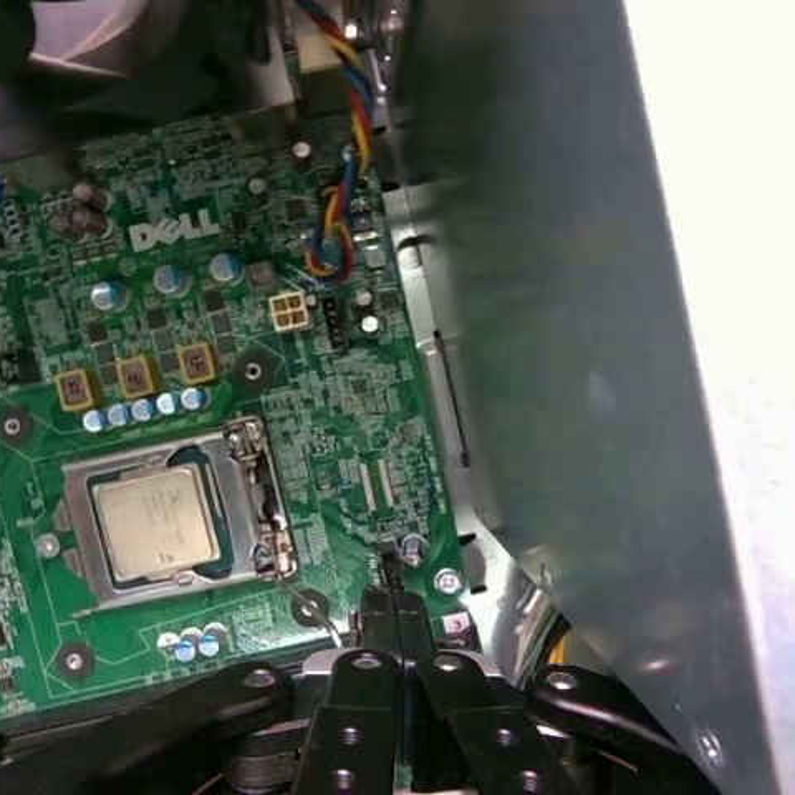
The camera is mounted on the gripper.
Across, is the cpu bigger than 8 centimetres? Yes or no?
No
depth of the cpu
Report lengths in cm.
The z-distance from the camera to the cpu is 19.7 centimetres.
